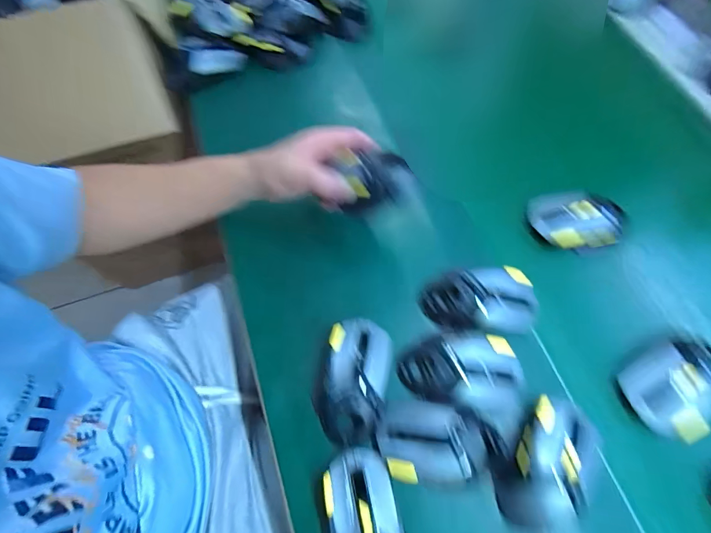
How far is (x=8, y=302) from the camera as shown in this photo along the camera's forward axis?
0.272 meters

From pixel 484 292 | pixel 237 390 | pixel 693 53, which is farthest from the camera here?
pixel 693 53

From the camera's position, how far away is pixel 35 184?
0.321 metres

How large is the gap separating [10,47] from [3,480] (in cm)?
54.8

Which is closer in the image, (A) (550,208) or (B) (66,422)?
(B) (66,422)

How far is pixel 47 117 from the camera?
511mm

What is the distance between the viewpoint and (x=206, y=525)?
1.331 ft

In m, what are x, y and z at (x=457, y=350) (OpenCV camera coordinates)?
(0.100, 0.082, 0.350)

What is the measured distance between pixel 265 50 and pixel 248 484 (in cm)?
60.5

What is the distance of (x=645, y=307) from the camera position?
584 mm

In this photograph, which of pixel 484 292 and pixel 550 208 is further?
pixel 550 208

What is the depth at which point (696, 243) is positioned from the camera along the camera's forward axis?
0.536 metres

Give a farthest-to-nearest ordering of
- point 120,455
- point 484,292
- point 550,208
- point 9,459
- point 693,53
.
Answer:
point 693,53, point 550,208, point 484,292, point 120,455, point 9,459

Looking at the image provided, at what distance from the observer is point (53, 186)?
1.100ft

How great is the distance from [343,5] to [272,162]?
37.1 cm

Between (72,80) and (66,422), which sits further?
(72,80)

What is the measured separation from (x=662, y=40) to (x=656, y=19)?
0.042 metres

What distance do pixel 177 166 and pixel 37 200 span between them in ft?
0.405

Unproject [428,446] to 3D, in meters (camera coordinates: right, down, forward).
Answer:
(0.066, 0.163, 0.322)

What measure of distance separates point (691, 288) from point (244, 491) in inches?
27.51

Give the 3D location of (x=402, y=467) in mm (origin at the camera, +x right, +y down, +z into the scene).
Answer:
(42, 181, 321)

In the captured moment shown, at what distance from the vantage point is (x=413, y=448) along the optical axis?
12.84 inches

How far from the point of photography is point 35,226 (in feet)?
0.998
